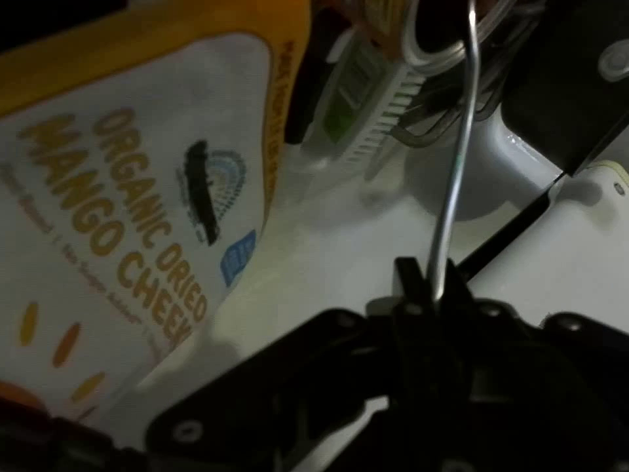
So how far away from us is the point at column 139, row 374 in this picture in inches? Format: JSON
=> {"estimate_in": 6.1}
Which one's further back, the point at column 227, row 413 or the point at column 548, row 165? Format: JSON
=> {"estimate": "point at column 548, row 165"}
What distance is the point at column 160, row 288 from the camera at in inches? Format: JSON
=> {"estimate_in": 6.1}
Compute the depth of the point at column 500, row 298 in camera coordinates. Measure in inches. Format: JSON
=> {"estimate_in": 13.2}
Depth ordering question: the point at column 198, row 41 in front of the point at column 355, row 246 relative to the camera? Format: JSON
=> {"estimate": true}
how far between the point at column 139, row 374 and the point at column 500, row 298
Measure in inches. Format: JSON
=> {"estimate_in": 10.2}
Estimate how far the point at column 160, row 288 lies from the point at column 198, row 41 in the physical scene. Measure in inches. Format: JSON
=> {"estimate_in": 3.1}
